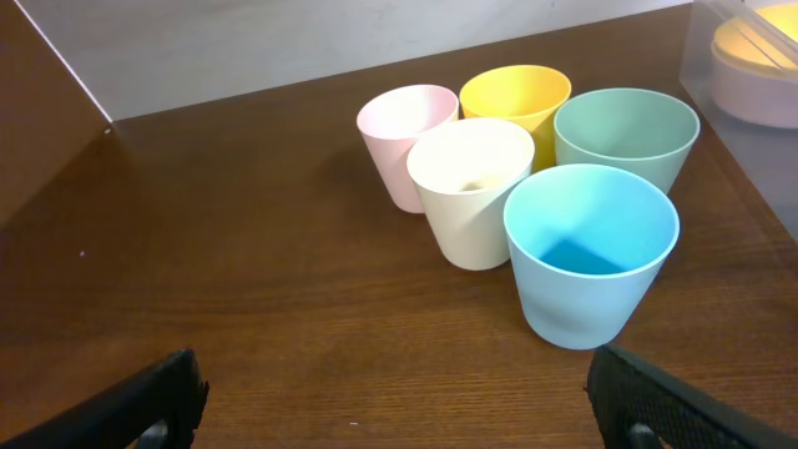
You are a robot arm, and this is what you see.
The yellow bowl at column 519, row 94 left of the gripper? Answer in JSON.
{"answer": false}
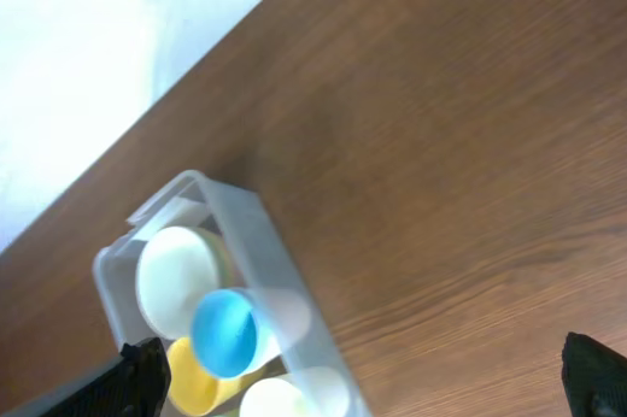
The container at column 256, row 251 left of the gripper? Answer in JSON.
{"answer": true}
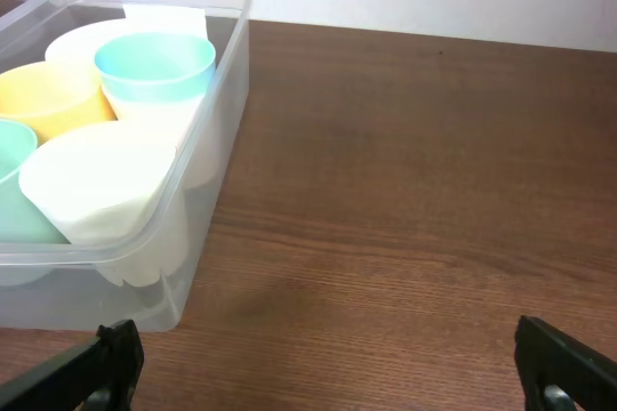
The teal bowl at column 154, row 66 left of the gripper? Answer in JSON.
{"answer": true}
